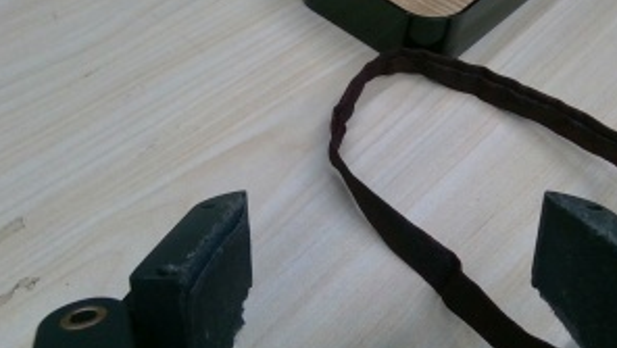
the point at 113,101/the point at 607,134 farther from lens:
point at 113,101
the point at 330,53 distance to camera (millimetres):
224
the point at 96,265 distance to camera (millimetres):
168
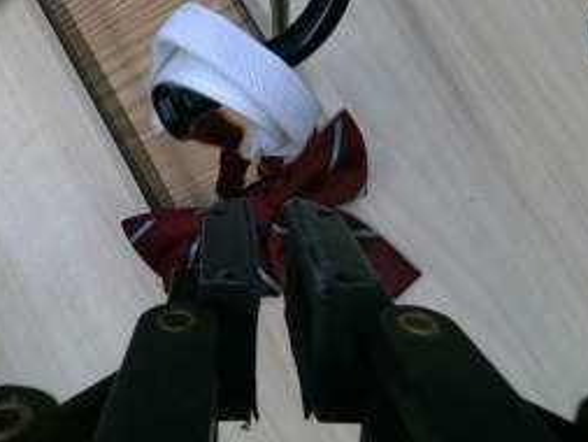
the point at 294,419 distance to camera (millimetres):
298
the point at 282,336 distance to camera (millimetres):
298
